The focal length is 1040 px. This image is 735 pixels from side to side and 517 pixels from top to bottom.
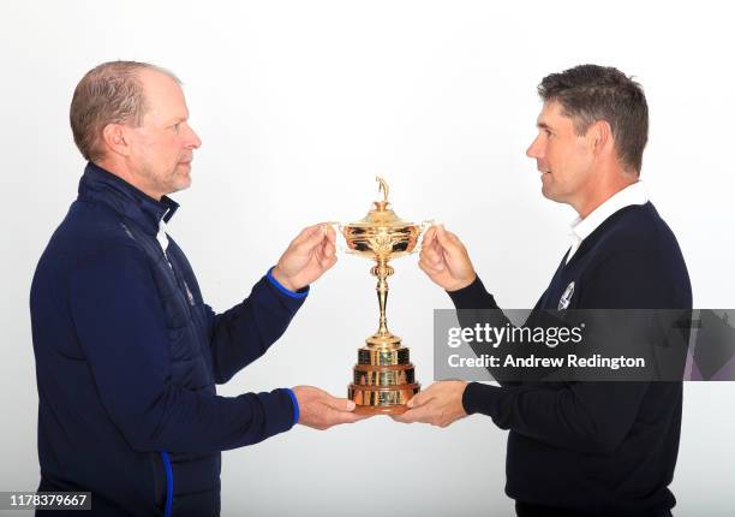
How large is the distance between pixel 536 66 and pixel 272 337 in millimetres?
2136

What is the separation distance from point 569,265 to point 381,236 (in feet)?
1.94

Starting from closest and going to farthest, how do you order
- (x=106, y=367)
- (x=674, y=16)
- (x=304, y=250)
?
(x=106, y=367)
(x=304, y=250)
(x=674, y=16)

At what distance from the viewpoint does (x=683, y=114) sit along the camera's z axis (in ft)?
16.2

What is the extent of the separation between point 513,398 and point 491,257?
2173 mm

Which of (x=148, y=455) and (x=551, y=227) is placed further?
(x=551, y=227)

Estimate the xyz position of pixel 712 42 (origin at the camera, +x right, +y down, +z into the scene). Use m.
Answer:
(1.63, -1.02, 4.88)

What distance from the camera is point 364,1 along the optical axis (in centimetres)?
491

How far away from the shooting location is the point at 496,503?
5164 mm

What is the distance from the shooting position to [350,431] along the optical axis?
522cm

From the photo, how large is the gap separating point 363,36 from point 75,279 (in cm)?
267

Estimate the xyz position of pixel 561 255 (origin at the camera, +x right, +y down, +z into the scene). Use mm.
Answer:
(933, -14, 4984)

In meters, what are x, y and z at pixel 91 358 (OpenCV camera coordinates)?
(-0.69, 0.25, 2.61)

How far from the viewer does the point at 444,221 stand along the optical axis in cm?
496

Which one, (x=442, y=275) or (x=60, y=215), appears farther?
(x=60, y=215)

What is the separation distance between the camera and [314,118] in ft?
16.3

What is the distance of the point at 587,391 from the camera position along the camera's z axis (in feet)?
9.00

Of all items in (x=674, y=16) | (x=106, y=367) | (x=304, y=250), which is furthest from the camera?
(x=674, y=16)

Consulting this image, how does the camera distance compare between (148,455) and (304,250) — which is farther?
(304,250)

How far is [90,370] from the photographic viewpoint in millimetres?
2686

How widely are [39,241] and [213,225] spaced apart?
2.78 ft

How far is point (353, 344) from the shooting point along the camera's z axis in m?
5.10

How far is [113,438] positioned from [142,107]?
0.90m
